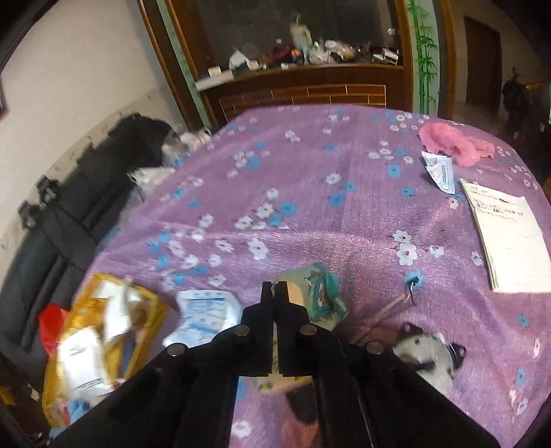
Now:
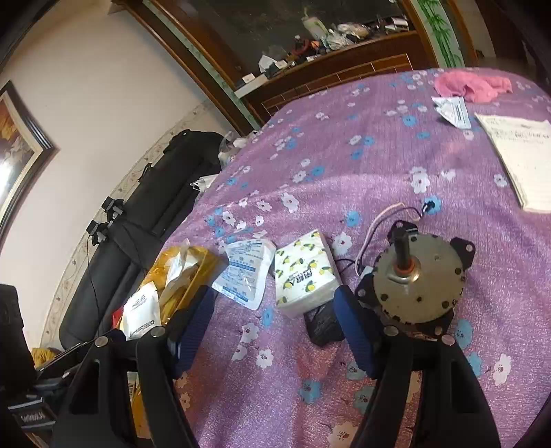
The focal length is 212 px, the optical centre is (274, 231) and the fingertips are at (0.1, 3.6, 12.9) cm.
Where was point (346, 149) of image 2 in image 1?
[322, 188]
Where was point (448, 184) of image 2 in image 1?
[434, 261]
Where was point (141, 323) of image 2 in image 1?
[85, 379]
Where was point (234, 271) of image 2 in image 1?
[194, 335]
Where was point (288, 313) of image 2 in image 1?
[269, 394]
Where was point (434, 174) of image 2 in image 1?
[422, 247]
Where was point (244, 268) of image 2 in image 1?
[205, 332]
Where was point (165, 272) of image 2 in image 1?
[101, 308]
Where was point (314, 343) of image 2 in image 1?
[300, 420]
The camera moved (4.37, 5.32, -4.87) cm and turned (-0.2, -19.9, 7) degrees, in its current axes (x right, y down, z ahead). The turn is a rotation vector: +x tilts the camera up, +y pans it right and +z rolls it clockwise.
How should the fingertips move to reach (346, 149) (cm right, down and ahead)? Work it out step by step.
Match in image 1: (322, 188)
Lens distortion: too large to triangulate
Estimated depth ≈ 30.2 cm
Right of the camera ≈ 11.3 cm
Down from the camera ≈ -13.0 cm
Offset = (right, down, depth) - fingertips = (11.3, -13.0, 30.2) - (0.1, 3.6, 12.9) = (11.2, -16.6, 17.3) cm
Between the fingers? no
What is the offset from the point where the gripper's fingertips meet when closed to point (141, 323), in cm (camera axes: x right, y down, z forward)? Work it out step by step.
Match in image 1: (85, 379)
Lens distortion: too large to triangulate
Estimated depth ≈ 21.2 cm
Right of the camera ≈ -16.9 cm
Down from the camera ≈ 11.7 cm
Offset = (right, down, depth) - fingertips = (-16.9, 11.7, 21.2) - (0.1, 3.6, 12.9) = (-17.0, 8.1, 8.3) cm
Between the fingers? no
